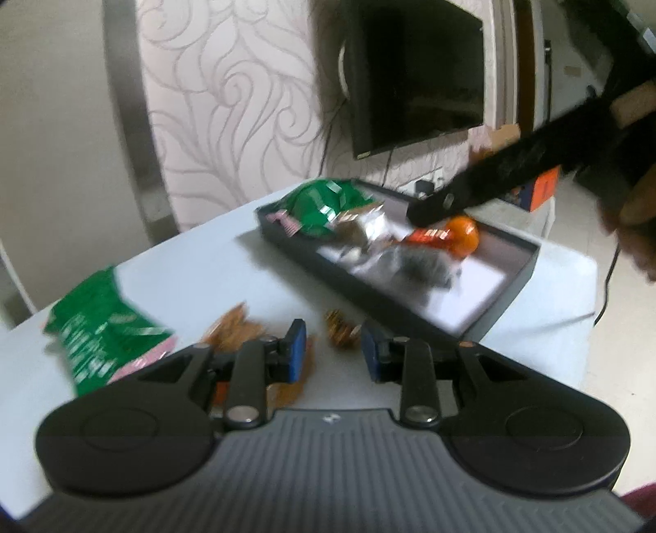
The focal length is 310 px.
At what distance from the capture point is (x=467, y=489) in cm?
3.3

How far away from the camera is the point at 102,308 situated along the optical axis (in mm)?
197

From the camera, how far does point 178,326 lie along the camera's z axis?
0.857 feet

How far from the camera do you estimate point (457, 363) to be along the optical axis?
0.090 meters

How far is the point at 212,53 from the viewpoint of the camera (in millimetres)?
462

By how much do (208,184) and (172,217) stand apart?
0.121 m

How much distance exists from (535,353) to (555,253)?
185mm

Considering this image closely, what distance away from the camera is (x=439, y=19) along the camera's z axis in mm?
761

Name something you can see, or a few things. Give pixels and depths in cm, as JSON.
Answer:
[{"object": "brown snack packet", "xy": [238, 328], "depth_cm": 21.2}, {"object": "small gold-brown sweet", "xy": [342, 330], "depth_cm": 23.6}]

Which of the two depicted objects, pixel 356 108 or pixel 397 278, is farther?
pixel 356 108

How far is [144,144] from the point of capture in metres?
0.398

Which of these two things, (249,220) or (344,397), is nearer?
(344,397)

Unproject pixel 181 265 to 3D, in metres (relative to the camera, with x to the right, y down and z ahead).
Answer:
(-0.196, 0.018, 0.358)

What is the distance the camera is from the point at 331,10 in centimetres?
59.2

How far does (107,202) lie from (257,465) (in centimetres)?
50.9

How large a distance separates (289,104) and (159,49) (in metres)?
0.323

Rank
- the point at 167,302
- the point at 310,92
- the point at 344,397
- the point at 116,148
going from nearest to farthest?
the point at 344,397, the point at 167,302, the point at 116,148, the point at 310,92

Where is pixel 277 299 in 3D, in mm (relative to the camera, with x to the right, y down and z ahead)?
(-55, 47, 291)
